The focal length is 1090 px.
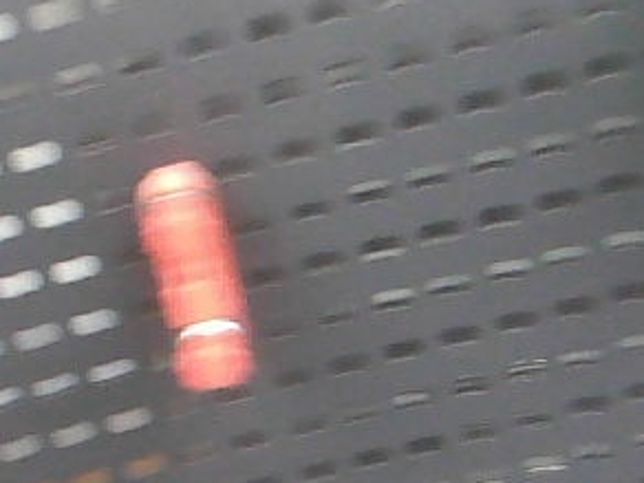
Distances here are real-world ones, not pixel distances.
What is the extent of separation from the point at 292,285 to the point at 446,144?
5.5 cm

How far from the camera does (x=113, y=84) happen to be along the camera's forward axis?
0.896 ft

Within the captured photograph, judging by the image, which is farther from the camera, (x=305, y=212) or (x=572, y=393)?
(x=572, y=393)

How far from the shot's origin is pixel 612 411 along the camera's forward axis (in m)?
0.329

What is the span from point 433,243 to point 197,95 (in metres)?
0.076

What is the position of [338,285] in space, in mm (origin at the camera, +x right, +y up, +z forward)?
(5, -12, 302)

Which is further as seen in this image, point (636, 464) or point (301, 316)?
point (636, 464)

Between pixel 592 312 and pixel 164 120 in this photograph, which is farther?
pixel 592 312

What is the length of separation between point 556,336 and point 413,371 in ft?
0.136

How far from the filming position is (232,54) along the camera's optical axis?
274mm

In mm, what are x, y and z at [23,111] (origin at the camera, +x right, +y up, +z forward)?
(-75, 33, 272)

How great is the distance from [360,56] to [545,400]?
4.61 inches

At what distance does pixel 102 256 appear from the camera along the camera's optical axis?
0.947 feet

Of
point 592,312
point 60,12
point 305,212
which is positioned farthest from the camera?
point 592,312

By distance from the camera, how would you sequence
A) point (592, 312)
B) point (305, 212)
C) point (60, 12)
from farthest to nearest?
point (592, 312)
point (305, 212)
point (60, 12)

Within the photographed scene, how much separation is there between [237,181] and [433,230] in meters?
0.055

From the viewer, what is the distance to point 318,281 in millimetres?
300

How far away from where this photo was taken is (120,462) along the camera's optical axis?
1.025 feet

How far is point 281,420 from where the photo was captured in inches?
12.38

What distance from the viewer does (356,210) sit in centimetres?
29.4

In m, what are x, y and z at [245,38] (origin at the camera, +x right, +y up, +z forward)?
(-0.019, 0.050, 0.274)

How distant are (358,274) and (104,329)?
0.071 m

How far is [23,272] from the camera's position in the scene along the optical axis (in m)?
0.287
